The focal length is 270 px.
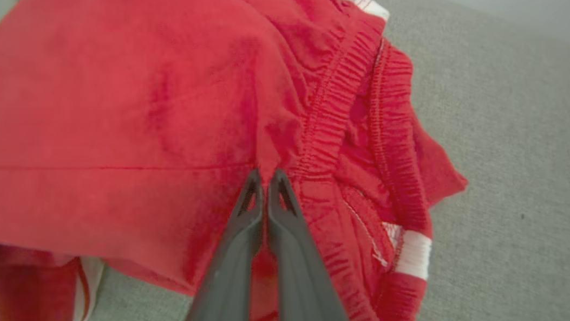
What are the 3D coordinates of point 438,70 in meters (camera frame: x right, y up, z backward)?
(0.110, 0.064, -0.195)

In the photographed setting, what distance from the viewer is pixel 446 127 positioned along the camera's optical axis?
173 millimetres

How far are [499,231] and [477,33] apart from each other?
0.548 feet

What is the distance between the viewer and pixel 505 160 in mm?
166

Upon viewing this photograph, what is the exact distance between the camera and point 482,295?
13.6cm

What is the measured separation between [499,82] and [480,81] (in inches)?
0.58

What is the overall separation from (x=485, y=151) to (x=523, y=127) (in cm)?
3.8

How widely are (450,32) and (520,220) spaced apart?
0.499 feet

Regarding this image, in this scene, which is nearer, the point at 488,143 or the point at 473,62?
the point at 488,143

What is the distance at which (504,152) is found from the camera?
0.553 feet

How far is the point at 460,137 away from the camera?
0.171 meters

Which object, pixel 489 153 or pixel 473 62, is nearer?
pixel 489 153

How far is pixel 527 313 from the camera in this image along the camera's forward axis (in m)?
0.134

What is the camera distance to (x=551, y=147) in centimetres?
17.3

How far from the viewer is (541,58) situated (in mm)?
216

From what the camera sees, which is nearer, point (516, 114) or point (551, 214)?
point (551, 214)

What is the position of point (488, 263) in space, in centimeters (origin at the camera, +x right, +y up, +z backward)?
(10.3, -5.2, -14.2)

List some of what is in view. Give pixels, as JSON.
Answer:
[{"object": "red garment", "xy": [143, 126]}]
